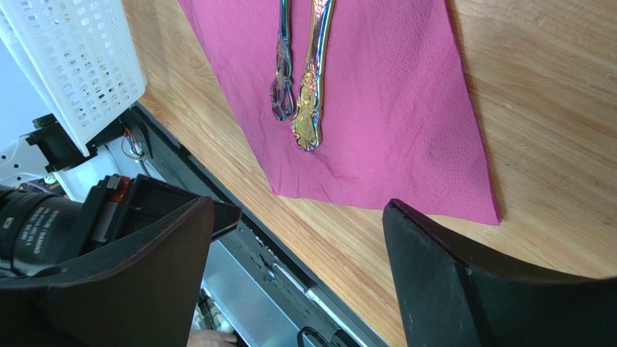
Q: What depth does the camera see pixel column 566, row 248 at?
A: Pixel column 566, row 248 sits about 14.8 centimeters away.
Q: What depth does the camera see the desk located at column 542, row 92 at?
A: The desk located at column 542, row 92 sits about 12.4 centimeters away.
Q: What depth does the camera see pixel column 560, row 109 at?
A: Pixel column 560, row 109 sits about 12.3 centimeters away.
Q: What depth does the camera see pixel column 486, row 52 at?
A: Pixel column 486, row 52 sits about 13.0 centimeters away.
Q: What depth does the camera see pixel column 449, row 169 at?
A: Pixel column 449, row 169 sits about 16.9 centimeters away.
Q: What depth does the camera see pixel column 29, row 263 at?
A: Pixel column 29, row 263 sits about 21.9 centimeters away.
